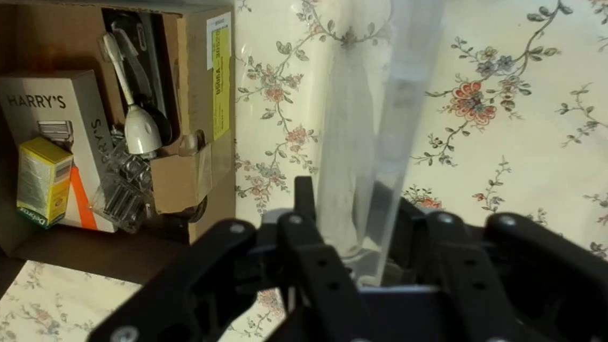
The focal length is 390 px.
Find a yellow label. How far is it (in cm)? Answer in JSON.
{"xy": [220, 35], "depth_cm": 34.4}
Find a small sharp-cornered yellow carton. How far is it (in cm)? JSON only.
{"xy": [45, 164], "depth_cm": 38.7}
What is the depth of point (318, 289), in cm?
8.7
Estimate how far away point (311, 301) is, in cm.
8.4
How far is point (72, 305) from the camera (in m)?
0.596
